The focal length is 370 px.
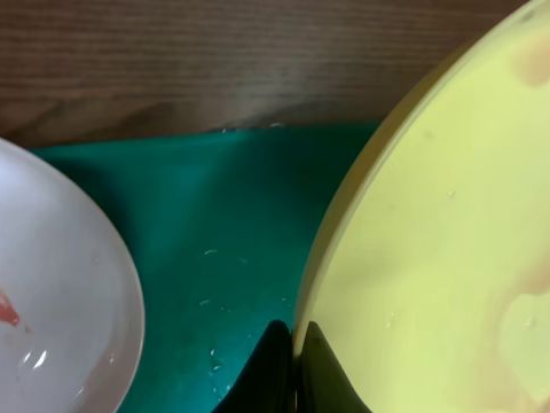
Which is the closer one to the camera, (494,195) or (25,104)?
(494,195)

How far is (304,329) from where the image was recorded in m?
0.09

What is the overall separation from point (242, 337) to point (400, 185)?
15.1cm

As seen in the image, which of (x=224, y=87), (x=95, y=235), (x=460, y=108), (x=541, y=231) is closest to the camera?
(x=460, y=108)

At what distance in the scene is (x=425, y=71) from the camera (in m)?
0.22

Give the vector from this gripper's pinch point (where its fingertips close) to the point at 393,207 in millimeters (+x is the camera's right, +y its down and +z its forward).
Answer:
(30, -34, 10)

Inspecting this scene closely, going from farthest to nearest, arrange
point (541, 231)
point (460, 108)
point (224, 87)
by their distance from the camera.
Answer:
point (224, 87) → point (541, 231) → point (460, 108)

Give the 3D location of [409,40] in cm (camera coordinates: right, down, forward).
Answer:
(8.1, -10.0, 22.0)

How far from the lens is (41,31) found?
7.21 inches

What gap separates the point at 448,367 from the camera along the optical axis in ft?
0.42

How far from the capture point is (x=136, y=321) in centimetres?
19.3

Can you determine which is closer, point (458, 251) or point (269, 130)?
point (458, 251)

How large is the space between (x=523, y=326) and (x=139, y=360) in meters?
0.17

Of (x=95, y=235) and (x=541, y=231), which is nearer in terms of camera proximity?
(x=541, y=231)

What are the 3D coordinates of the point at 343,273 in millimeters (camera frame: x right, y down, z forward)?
(20, 19, 106)

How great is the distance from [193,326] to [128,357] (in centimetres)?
3.5

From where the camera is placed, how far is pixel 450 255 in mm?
115

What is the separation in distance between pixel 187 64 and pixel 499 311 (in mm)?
182

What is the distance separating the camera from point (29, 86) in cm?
18.5

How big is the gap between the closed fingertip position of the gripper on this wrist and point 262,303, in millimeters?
126

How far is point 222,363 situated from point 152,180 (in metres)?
0.11

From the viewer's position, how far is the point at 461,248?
115 mm

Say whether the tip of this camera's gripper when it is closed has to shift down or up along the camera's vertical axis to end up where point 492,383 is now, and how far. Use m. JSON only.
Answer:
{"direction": "down", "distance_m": 0.033}

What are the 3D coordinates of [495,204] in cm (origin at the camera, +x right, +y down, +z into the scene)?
(7.0, -0.1, 11.4)

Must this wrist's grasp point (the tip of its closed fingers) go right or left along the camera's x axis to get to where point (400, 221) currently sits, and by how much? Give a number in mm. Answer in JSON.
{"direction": "right", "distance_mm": 33}

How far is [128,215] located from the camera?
19.8cm

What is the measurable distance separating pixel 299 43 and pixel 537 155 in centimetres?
13.9
